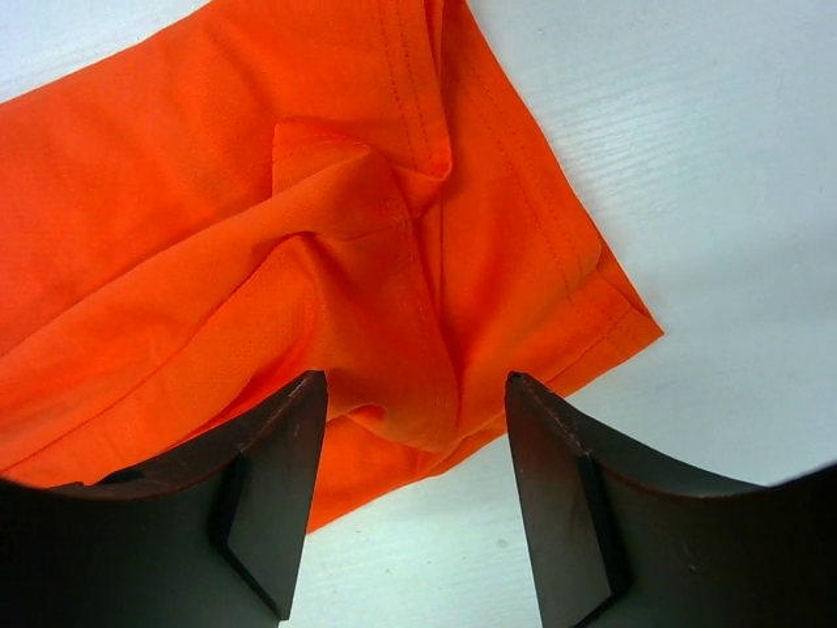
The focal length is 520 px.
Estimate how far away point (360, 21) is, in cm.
17.7
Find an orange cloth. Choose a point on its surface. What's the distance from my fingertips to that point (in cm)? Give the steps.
Where the fingertips would meet: pixel (414, 384), depth: about 14.9 cm
Orange cloth: pixel (285, 189), depth: about 19.0 cm
Ahead = object depth - fingertip depth = 19.0 - 14.9 = 4.1 cm
Right of the fingertips: about -4.7 cm
Down from the fingertips: about -6.6 cm
Distance = sqrt(ahead^2 + right^2 + down^2) = sqrt(4.1^2 + (-4.7)^2 + (-6.6)^2) = 9.1 cm
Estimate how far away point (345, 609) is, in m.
0.242
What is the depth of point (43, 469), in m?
0.223
